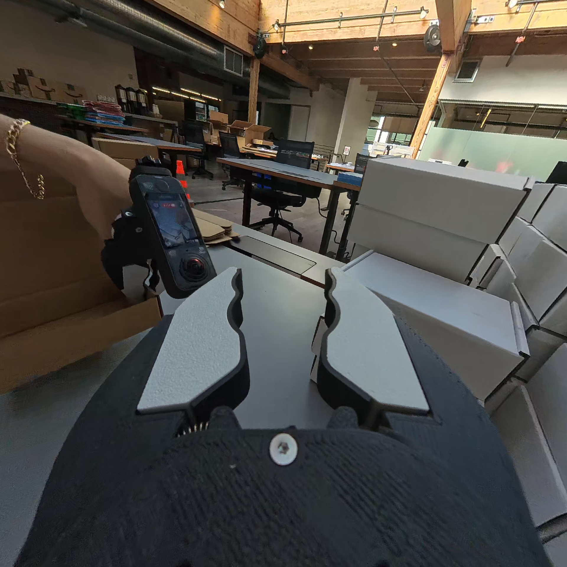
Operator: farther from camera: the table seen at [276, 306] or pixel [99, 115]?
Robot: Out of the table seen at [276, 306] and pixel [99, 115], the one further from the camera is pixel [99, 115].
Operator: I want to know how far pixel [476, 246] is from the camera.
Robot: The distance between the lens and pixel [476, 246] is 25.1 centimeters.
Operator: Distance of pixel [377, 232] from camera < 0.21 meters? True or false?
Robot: False
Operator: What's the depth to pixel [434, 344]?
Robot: Pixel [434, 344] is at a depth of 20.2 centimeters.
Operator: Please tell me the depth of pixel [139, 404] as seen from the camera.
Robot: Looking through the camera, pixel [139, 404] is about 6.2 centimeters away.
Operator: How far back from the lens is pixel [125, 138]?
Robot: Along the camera's viewing axis, pixel [125, 138] is 300.3 centimeters out.
